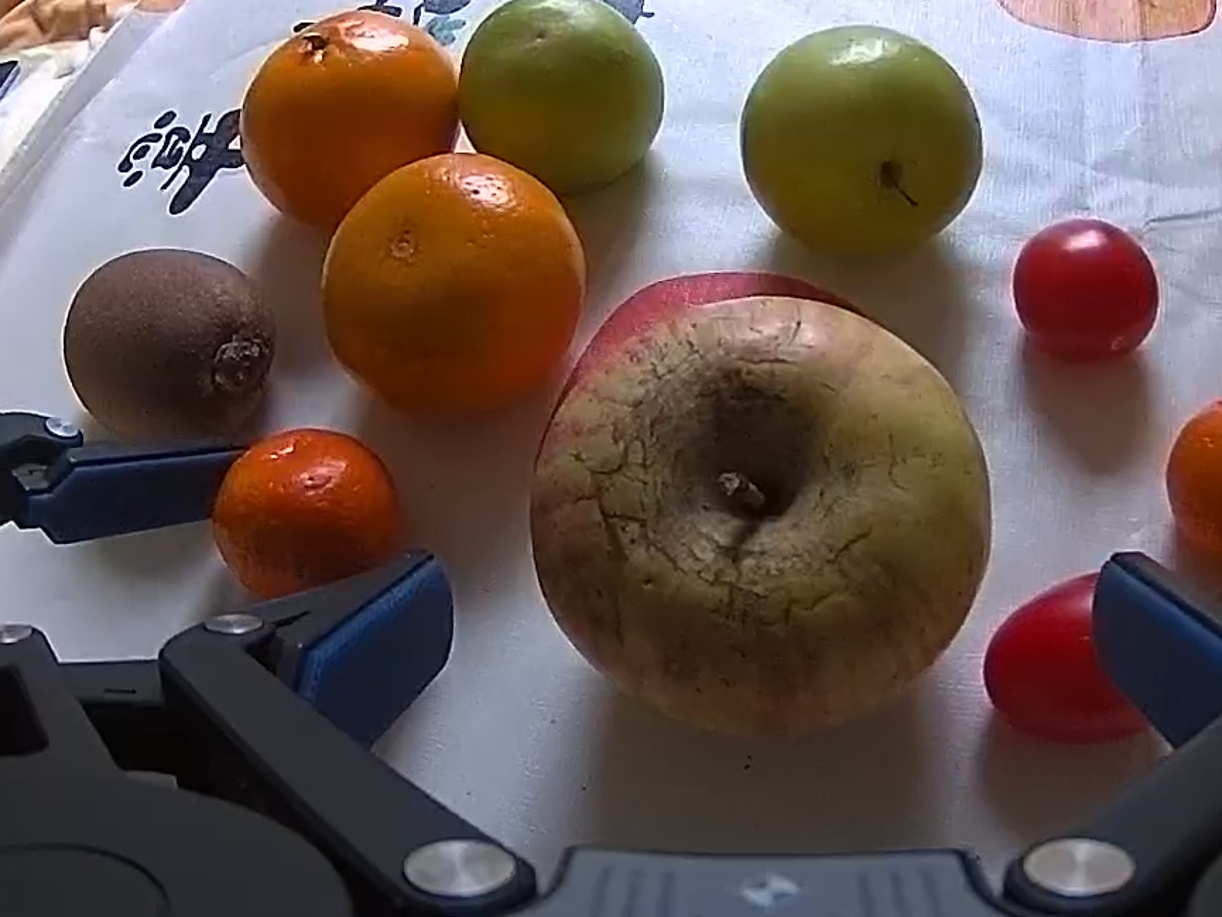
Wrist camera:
- Where should a text box go to avoid covering the kiwi, right or left?
- right
- Which side of the kiwi is the inner side, facing the mandarin at column 455, row 270, in the image, right or left?
- right
